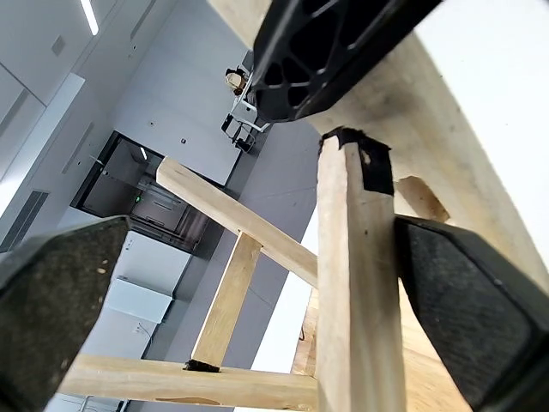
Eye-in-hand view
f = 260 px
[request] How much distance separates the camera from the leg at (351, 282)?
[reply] ~69 millimeters
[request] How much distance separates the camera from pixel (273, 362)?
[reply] ~399 millimeters
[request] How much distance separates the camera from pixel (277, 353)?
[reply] ~402 millimeters
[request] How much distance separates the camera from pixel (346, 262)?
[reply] ~70 millimeters
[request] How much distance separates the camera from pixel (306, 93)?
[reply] ~75 millimeters
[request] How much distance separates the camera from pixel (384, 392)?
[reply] ~68 millimeters
